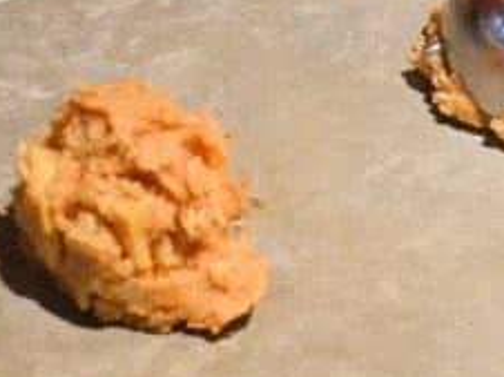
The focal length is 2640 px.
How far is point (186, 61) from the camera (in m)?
0.513
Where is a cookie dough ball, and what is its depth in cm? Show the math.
Position in the image: (137, 210)
Opposite edges: (56, 112), (228, 322)
Span in the image = √((228 - 56)² + (322 - 112)²) = 271 px
True span ≈ 4.8 cm
Distance from the camera = focal length × true span / span in the image = 2640 × 4.8 / 271 = 46.8 cm
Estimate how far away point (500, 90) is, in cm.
49.9
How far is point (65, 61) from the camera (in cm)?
50.9
